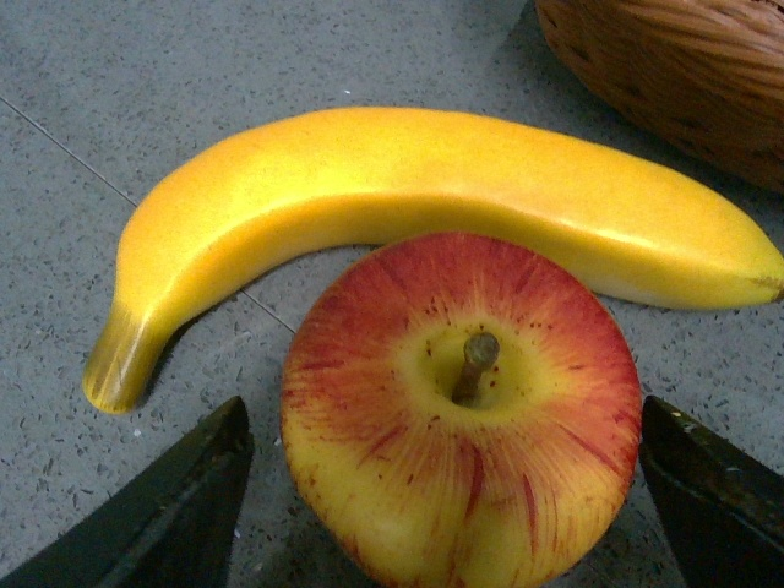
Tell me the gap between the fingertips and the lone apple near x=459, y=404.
0.018 m

